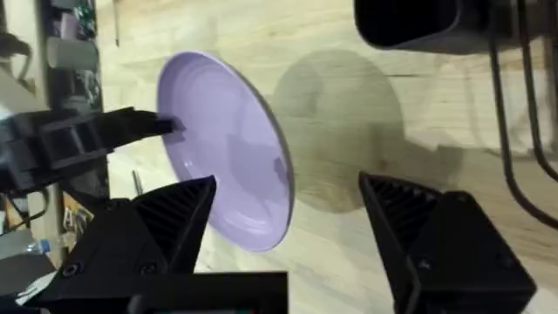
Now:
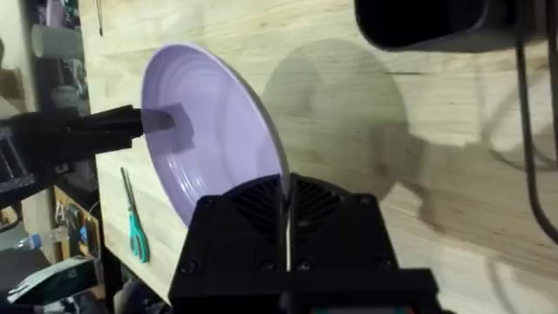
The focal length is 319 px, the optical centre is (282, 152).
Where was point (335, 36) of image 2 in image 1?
[338, 43]
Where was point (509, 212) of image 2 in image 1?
[497, 199]
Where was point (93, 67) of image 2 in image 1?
[108, 75]
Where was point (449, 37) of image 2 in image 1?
[430, 37]
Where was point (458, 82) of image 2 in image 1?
[449, 82]
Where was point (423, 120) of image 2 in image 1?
[418, 118]
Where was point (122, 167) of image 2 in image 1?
[133, 170]
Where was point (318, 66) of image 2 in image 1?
[323, 71]
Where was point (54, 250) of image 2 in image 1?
[61, 255]
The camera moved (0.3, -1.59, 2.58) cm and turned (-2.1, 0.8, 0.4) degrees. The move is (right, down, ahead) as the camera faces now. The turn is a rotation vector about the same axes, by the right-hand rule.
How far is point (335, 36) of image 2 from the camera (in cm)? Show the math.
Match in image 1: (338, 43)
Lens distortion: small
With the camera's turn undone = (338, 43) rotated by (2.1, -0.8, -0.4) degrees = (333, 30)
Parallax in y = 30 - 36 = -6 px, too small to triangulate
Depth ≈ 30.2 cm
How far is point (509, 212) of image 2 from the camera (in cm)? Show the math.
Match in image 1: (497, 199)
Lens distortion: small
With the camera's turn undone = (497, 199) rotated by (2.1, -0.8, -0.4) degrees = (490, 185)
Parallax in y = 185 - 212 = -27 px
Pixels from centre = 185 - 152 = 33 px
Depth = (focal length × move down - pixels from centre × move ahead) / parallax = (319 × (-1.59) - 33 × 2.58) / (-27) = (-507.21 - 85.14) / (-27) = -592.35 / (-27) = 21.9 cm
